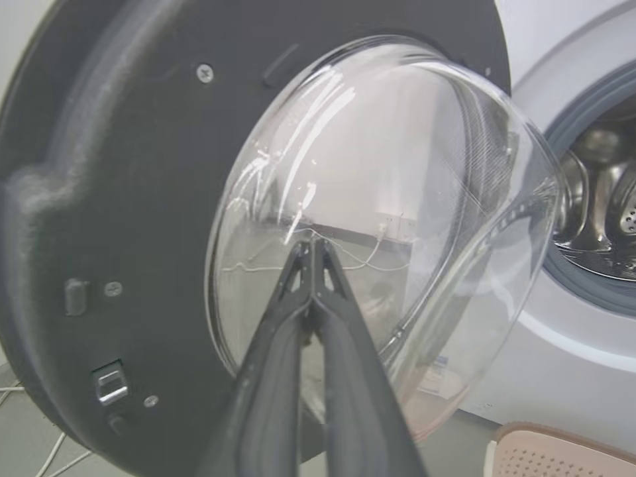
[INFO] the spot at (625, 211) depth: 70.2 centimeters
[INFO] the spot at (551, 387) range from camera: 51.7 centimeters
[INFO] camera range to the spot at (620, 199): 69.6 centimeters
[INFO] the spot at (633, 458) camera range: 41.7 centimeters
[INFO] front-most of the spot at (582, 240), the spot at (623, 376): the spot at (623, 376)
